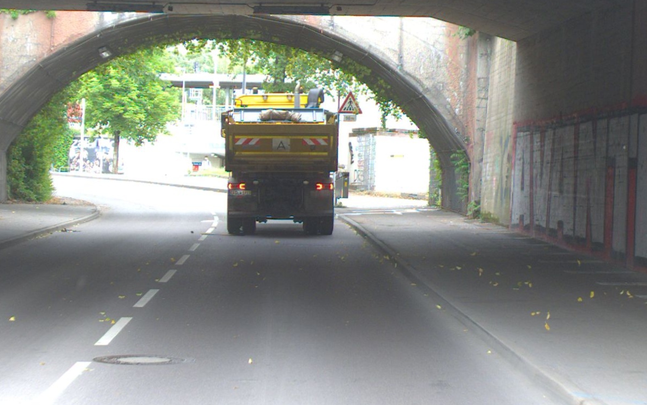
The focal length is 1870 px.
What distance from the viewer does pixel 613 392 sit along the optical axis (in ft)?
41.9

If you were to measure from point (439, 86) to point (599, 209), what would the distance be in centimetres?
1862

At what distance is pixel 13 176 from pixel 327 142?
59.5ft

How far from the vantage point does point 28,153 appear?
59498 millimetres

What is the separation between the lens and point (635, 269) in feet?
95.7

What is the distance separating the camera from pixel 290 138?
1645 inches

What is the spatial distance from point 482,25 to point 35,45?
48.2 feet

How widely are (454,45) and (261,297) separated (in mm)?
28944

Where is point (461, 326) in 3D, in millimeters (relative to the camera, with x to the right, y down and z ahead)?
(1447, 1291, 19658)

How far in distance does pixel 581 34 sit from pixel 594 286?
38.9ft

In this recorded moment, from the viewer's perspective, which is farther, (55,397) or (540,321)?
(540,321)

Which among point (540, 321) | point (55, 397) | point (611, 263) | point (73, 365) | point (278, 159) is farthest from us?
point (278, 159)

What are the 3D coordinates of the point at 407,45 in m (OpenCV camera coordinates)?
(2.29, -4.28, 51.39)

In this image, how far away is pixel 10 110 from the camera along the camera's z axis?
171 ft

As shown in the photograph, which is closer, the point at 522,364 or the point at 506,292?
the point at 522,364

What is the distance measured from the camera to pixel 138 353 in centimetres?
1614

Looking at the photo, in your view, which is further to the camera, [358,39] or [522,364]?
[358,39]

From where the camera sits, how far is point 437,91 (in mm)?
51384

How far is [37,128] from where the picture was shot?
58838 mm

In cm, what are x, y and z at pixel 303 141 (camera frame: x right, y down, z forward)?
(-45, -134, 4179)

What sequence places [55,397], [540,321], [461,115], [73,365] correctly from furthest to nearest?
[461,115], [540,321], [73,365], [55,397]

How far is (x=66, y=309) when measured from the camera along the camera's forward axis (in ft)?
68.0

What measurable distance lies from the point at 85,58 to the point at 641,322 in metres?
36.5
